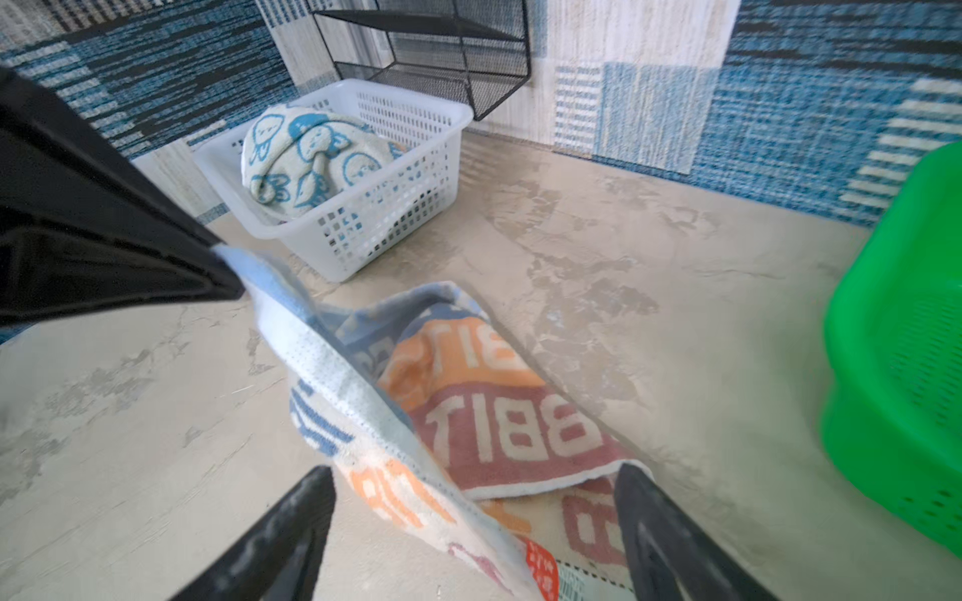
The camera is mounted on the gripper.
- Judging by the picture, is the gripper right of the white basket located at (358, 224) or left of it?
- right
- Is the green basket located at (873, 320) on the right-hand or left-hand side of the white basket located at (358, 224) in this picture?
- right
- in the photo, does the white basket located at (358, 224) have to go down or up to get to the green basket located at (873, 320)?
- down
